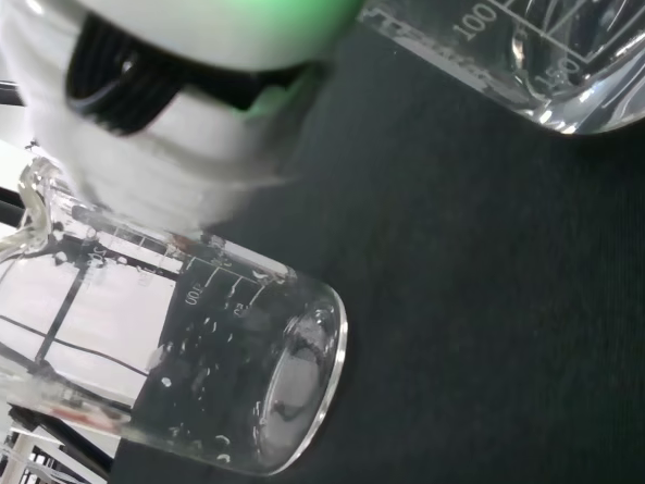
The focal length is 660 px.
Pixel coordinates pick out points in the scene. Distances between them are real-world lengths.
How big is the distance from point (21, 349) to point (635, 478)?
13.4cm

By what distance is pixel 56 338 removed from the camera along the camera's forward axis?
16.3cm

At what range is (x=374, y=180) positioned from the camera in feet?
0.75

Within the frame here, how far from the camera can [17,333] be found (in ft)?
0.52

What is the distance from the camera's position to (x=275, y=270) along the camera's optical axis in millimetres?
198

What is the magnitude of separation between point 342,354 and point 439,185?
55 millimetres

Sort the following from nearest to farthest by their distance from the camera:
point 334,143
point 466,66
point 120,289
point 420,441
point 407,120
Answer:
point 466,66 → point 420,441 → point 120,289 → point 407,120 → point 334,143

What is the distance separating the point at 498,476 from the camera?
0.12m

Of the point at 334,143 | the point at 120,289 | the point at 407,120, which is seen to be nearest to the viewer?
the point at 120,289

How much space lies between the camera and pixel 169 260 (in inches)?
7.04

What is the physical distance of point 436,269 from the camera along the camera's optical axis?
164 millimetres

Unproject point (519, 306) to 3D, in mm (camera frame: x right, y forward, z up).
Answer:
(38, 129, -12)

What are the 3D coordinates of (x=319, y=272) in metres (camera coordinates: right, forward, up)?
(-0.001, 0.241, -0.011)

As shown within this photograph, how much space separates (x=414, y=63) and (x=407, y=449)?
14.7 cm

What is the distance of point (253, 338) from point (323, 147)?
139mm

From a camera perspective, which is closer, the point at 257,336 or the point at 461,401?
the point at 461,401

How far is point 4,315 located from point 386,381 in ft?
0.30

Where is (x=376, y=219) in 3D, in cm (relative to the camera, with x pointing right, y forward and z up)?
(1.7, 21.2, 0.7)

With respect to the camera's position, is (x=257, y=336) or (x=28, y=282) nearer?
(x=28, y=282)

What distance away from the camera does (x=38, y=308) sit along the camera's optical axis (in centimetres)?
16.0

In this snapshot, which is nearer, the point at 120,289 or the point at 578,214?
the point at 578,214

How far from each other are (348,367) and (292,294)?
2.8cm

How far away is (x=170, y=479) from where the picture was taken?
0.31 meters
